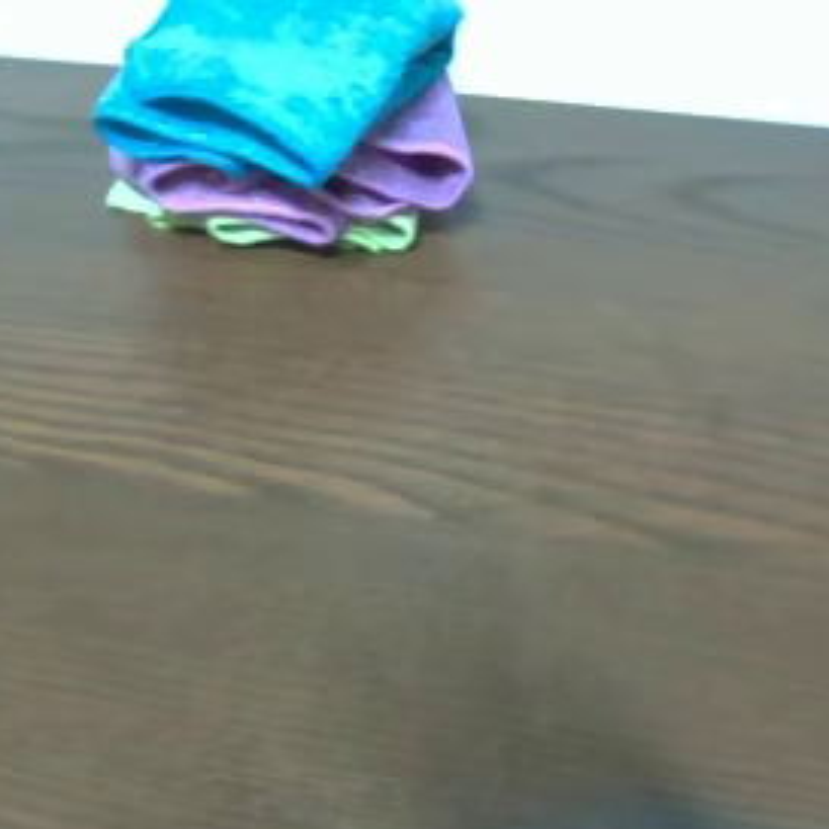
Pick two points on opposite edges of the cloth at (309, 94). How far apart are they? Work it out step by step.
Real span ~ 13.2 cm
Edges: (104, 94), (420, 94)
Apparent span = 420 - 104 = 316 px
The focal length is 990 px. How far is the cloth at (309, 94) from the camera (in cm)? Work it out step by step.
Depth = focal length * real span / apparent span = 990 * 13.2 / 316 = 41.4 cm
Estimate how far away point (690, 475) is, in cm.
33.9
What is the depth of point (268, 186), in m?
0.414
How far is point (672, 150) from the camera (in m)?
0.520
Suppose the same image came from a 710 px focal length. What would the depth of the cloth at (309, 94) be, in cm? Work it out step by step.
Depth = focal length * real span / apparent span = 710 * 13.2 / 316 = 29.7 cm
